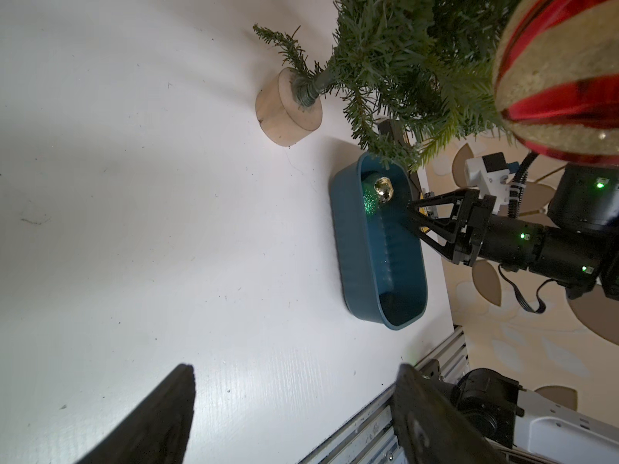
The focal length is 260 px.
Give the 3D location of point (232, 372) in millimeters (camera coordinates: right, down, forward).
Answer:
(-77, 131, 254)

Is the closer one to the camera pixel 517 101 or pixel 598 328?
pixel 517 101

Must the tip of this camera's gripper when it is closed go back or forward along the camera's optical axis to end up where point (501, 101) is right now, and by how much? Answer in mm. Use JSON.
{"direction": "forward", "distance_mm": 26}

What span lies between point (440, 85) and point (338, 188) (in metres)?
0.19

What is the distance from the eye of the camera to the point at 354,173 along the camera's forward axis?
37.3 cm

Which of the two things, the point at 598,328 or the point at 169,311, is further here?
the point at 598,328

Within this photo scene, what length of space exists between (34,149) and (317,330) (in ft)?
1.06

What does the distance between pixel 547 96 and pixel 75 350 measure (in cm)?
30.0

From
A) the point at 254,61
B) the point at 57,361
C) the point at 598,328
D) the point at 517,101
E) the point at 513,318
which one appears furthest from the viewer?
the point at 513,318

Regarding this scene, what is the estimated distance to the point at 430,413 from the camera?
0.07 meters

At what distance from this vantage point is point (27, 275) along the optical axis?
0.17 metres

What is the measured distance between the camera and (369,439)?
38.0 cm

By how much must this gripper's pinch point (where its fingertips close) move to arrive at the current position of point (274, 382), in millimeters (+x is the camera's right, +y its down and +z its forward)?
(-34, 106, 191)

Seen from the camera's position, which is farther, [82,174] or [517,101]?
[82,174]

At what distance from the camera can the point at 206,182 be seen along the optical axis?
26.6 cm

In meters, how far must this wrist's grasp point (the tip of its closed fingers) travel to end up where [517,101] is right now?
0.14

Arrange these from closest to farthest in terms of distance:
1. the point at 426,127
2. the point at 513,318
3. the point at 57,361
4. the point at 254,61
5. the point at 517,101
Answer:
1. the point at 517,101
2. the point at 57,361
3. the point at 426,127
4. the point at 254,61
5. the point at 513,318

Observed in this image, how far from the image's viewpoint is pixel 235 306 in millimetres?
268

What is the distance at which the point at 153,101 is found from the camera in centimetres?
24.1

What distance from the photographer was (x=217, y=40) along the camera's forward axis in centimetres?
30.4

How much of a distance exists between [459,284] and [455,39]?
2.254 ft

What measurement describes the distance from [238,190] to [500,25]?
24.9 cm

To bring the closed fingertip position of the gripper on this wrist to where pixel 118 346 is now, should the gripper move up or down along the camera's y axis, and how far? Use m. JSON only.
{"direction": "down", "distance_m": 0.034}

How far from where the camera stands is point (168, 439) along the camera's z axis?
0.08 meters

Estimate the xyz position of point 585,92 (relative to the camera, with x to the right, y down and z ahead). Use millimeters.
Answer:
(100, -47, 99)

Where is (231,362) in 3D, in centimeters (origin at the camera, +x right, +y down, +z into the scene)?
(-7.8, 12.3, 25.5)

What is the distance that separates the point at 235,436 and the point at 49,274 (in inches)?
8.15
